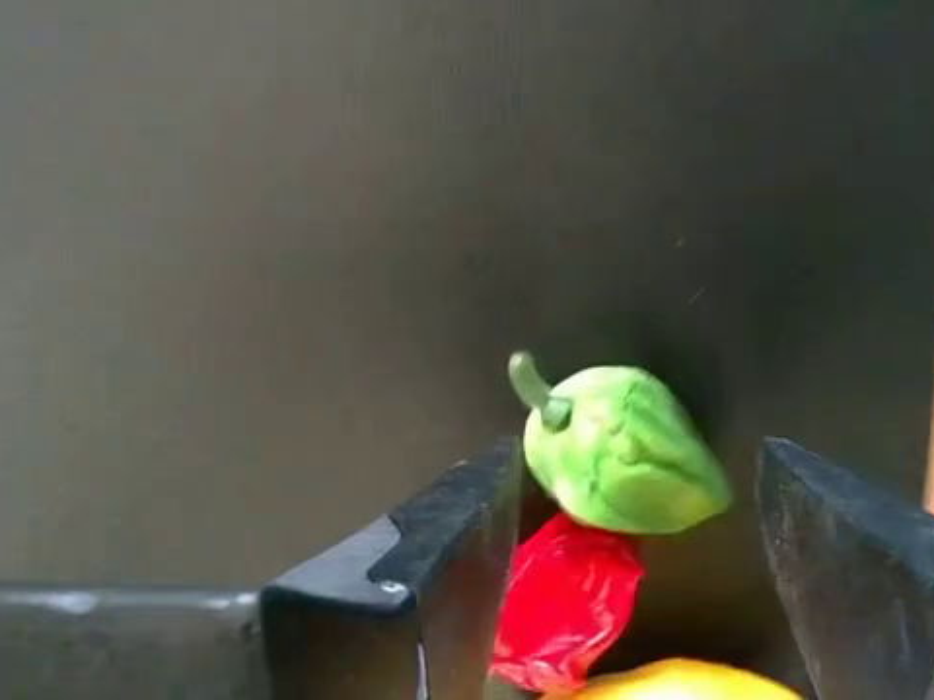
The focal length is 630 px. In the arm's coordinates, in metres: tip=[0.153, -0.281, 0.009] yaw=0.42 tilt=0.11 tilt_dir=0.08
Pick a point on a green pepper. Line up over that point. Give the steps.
Green pepper: at (623, 463)
Going straight down, the gripper lands at: (620, 466)
Error right in the image ≈ 0.000 m
Error up in the image ≈ 0.001 m
Image right, in the arm's axes = (cos(yaw), sin(yaw)) = (cos(0.42), sin(0.42)) = (0.913, 0.408)
Image up, in the arm's axes = (-sin(yaw), cos(yaw)) = (-0.408, 0.913)
Move = error right × image right + error up × image up = 0.000 × (0.913, 0.408) + 0.001 × (-0.408, 0.913) = (0.000, 0.001) m
Goal = tip + move = (0.153, -0.281) + (0.000, 0.001) = (0.153, -0.280) m
Distance to move = √(0.000² + 0.001²) = 0.001 m
Lined up already (within 0.02 m)? 0.001 < 0.02, so yes
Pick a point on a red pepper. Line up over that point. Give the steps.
Red pepper: at (576, 574)
Going straight down, the gripper lands at: (620, 466)
Error right in the image ≈ -0.007 m
Error up in the image ≈ -0.025 m
Image right, in the arm's axes = (cos(yaw), sin(yaw)) = (cos(0.42), sin(0.42)) = (0.913, 0.408)
Image up, in the arm's axes = (-sin(yaw), cos(yaw)) = (-0.408, 0.913)
Move = error right × image right + error up × image up = -0.007 × (0.913, 0.408) + (-0.025) × (-0.408, 0.913) = (0.004, -0.026) m
Goal = tip + move = (0.153, -0.281) + (0.004, -0.026) = (0.157, -0.307) m
Distance to move = √(0.004² + (-0.026)²) = 0.026 m
Lined up already (within 0.02 m)? 0.026 ≥ 0.02, so no
